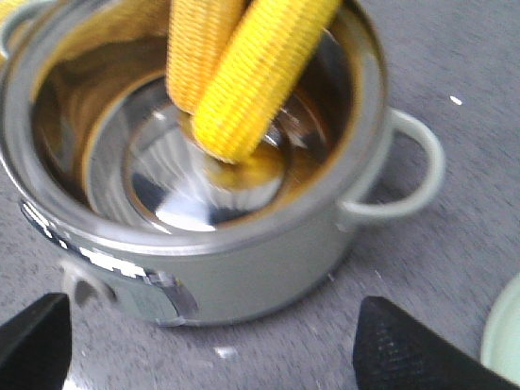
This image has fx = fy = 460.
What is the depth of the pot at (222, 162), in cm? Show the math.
True size ≈ 24.0 cm
Endpoints: (3, 162), (444, 162)
Size in pixels = 444 - 3 = 441 px
Depth = focal length · true size / size in pixels = 460 · 24.0 / 441 = 25.0 cm
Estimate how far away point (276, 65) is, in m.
0.284
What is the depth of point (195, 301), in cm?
27.0
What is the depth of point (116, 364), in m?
0.341
